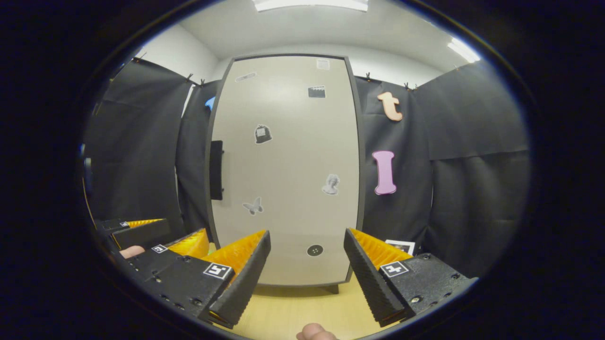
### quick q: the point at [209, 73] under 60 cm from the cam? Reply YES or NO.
NO.

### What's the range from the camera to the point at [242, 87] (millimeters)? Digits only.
318

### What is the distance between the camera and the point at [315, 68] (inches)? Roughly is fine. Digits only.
13

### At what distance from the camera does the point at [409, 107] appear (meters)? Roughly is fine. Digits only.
0.89

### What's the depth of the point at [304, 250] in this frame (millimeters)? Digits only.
314

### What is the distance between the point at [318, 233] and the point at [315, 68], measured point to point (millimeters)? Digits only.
487

